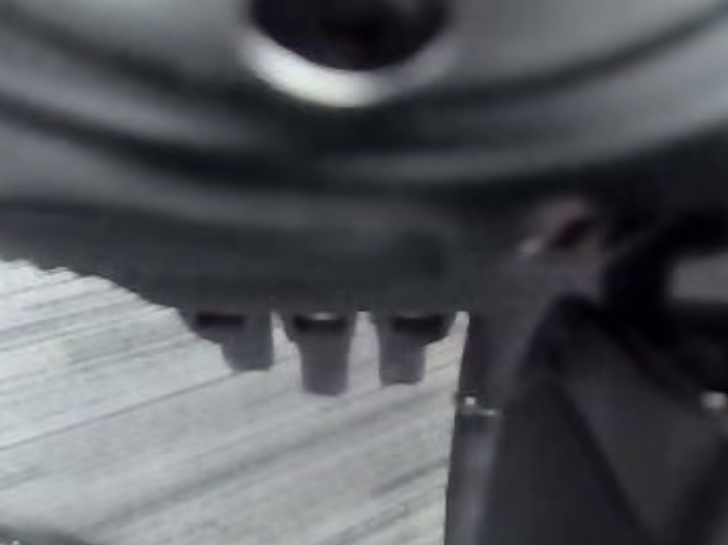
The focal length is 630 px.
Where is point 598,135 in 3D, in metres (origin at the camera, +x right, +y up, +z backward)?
(0.019, 0.011, -0.054)

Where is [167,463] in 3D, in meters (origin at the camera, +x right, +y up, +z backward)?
(-0.176, -0.172, -0.543)

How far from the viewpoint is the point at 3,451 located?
1.654 ft

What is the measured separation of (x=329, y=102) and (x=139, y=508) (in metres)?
0.552

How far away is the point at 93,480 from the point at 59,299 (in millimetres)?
165

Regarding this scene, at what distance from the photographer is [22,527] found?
48.6cm

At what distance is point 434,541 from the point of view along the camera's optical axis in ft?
1.983

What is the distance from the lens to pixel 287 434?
59.3 centimetres

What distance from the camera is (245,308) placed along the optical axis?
0.229 feet

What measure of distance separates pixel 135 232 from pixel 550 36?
0.126 ft

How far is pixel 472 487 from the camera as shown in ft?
0.343

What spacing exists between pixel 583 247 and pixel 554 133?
0.041 feet

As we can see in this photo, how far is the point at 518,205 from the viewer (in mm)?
57

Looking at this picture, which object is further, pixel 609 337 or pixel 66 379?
pixel 66 379

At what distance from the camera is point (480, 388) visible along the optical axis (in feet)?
0.312

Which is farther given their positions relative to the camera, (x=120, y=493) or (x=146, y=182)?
(x=120, y=493)

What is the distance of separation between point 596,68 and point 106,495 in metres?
0.562

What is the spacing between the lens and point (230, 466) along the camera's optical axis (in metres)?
0.562

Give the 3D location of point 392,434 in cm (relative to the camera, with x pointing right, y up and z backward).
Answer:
(3.0, -16.9, -63.3)

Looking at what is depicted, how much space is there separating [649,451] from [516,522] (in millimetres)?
17

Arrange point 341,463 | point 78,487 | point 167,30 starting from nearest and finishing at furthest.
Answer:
point 167,30 < point 78,487 < point 341,463

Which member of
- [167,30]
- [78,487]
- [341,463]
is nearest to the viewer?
[167,30]

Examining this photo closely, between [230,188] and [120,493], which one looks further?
[120,493]
